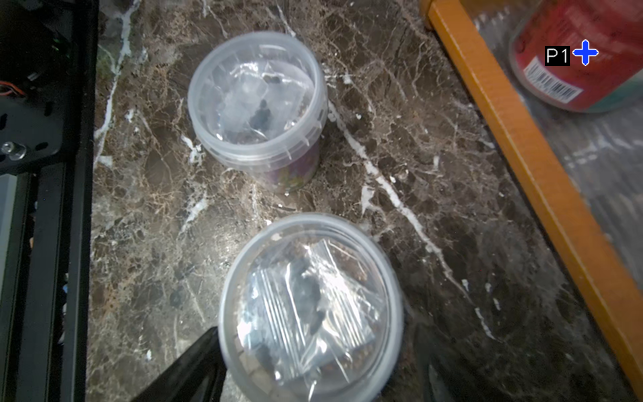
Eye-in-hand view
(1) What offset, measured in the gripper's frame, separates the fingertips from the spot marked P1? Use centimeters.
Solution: 13.9 right / 10.3 up / 7.8 forward
